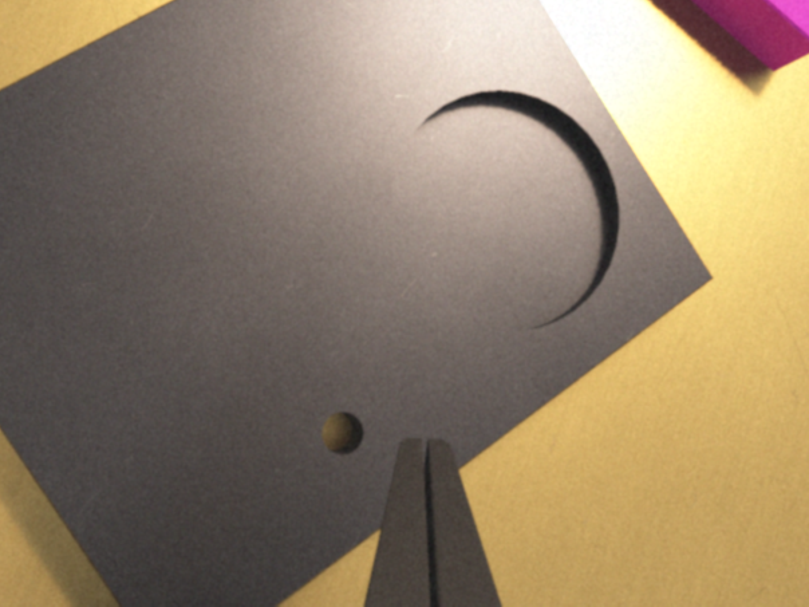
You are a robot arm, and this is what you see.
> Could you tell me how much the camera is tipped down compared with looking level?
73°
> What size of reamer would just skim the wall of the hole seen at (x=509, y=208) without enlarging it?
47 millimetres
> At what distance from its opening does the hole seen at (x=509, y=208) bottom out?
4 millimetres
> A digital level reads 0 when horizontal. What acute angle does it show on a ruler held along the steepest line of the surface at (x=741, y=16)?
90°
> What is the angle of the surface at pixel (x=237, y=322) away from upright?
90°
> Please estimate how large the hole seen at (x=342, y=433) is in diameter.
8 millimetres
